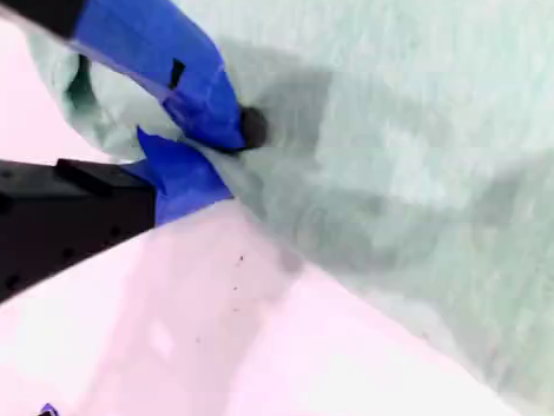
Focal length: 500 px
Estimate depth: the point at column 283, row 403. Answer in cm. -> 14.4 centimetres
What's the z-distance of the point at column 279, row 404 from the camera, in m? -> 0.144 metres
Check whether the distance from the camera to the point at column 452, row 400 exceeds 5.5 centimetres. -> yes
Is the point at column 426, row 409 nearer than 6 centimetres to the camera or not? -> no
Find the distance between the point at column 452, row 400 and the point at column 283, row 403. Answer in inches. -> 1.9 inches
